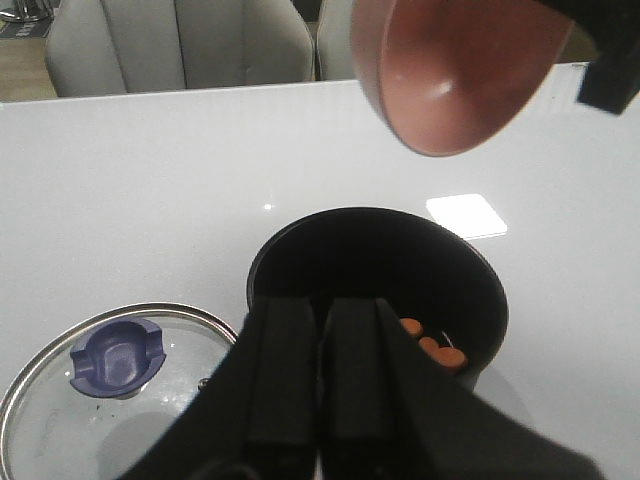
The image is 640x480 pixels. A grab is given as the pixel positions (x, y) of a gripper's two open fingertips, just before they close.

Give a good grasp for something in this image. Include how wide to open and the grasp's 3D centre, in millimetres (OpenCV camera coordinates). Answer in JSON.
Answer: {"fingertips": [[61, 409], [185, 355]], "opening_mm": 81, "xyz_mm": [-131, 109, 336]}

